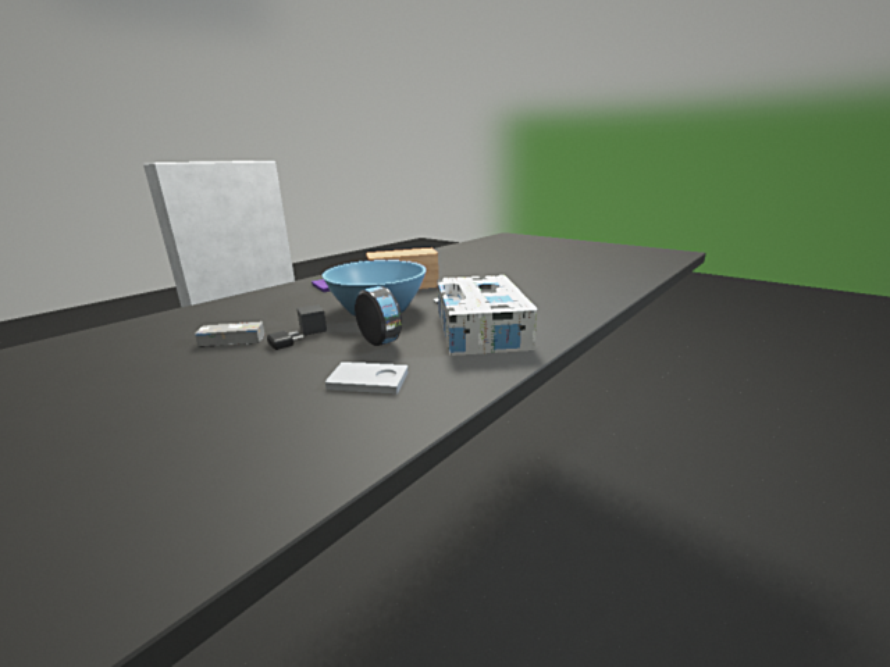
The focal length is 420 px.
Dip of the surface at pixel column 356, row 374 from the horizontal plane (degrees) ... 0 degrees
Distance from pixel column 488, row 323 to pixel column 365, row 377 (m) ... 0.185 meters
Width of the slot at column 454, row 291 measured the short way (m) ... 0.029 meters
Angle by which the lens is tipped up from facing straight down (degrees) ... 68 degrees
